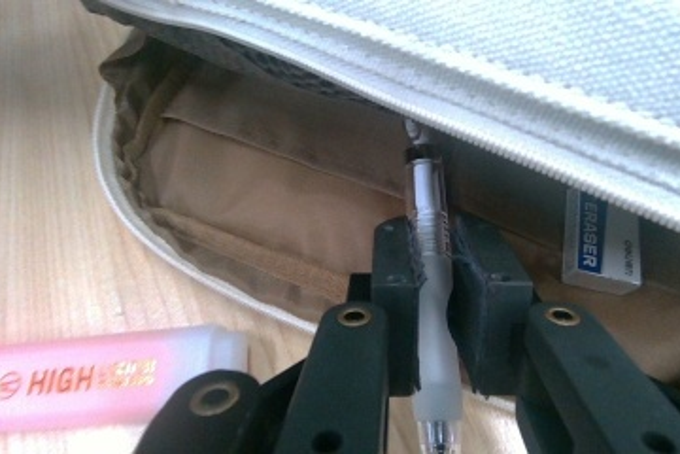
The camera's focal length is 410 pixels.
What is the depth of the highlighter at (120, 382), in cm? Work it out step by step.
Real size ≈ 2.4 cm
Edges: (116, 336), (125, 422)
Apparent size = √((125 − 116)² + (422 − 336)²) = 86 px
Depth = focal length × real size ÷ apparent size = 410 × 2.4 ÷ 86 = 11.4 cm
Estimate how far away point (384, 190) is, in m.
0.139
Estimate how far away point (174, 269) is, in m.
0.141
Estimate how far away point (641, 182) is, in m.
0.063
